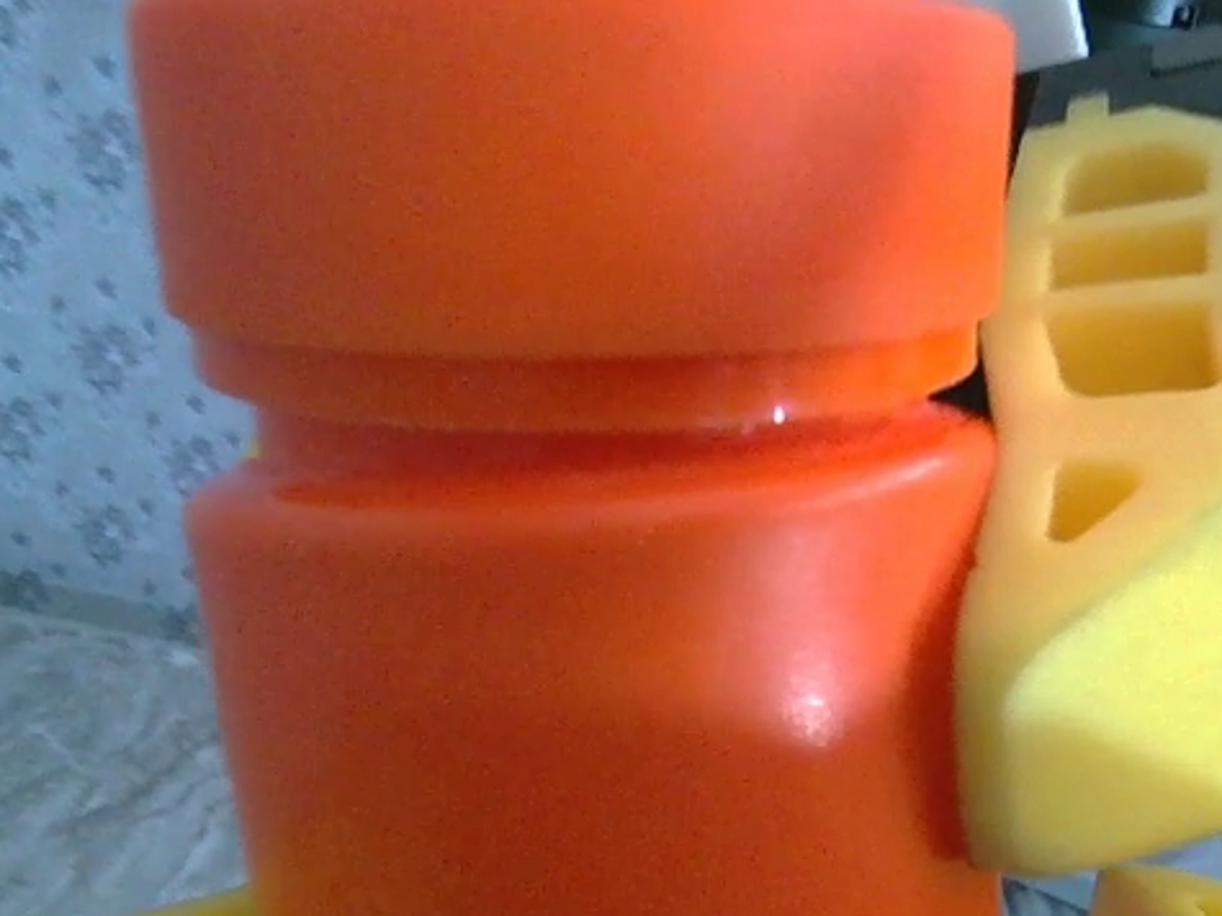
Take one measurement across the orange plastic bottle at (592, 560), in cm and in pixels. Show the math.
Real size ~ 4.2 cm
Endpoints: (196, 560), (966, 560)
Apparent size = 966 - 196 = 770 px
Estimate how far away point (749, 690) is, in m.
0.051
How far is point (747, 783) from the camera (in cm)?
5.2
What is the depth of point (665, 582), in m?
0.049
